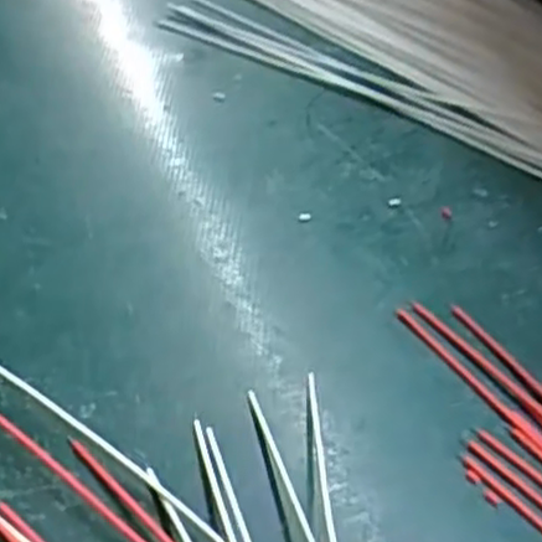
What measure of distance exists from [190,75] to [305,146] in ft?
0.163

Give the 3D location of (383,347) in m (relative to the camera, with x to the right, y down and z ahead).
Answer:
(0.028, 0.019, 0.216)

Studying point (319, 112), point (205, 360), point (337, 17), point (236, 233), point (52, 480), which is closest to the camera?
point (52, 480)

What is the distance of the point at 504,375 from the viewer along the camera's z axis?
0.687ft

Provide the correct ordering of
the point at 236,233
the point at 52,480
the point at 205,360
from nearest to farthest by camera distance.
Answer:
the point at 52,480 → the point at 205,360 → the point at 236,233

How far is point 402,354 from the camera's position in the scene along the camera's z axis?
215 mm

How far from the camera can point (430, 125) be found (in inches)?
10.52

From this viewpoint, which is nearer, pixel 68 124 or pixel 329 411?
pixel 329 411

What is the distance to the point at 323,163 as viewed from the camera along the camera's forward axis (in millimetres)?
253

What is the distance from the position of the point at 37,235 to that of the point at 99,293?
0.090 ft

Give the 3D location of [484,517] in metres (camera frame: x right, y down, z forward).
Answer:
(0.045, 0.052, 0.185)

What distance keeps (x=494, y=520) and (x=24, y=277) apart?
0.126 meters

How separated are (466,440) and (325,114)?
0.116 meters

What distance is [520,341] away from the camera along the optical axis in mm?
217

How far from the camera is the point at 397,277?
228mm

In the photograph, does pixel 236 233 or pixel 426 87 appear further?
pixel 426 87

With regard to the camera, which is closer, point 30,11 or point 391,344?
point 391,344

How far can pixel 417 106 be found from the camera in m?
0.273

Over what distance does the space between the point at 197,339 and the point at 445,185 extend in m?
0.090

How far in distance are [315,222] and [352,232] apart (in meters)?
0.011

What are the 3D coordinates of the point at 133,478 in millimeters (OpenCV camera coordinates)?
(-29, 44, 182)

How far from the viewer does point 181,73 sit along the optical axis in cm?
28.2

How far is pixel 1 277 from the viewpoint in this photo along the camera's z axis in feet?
0.721
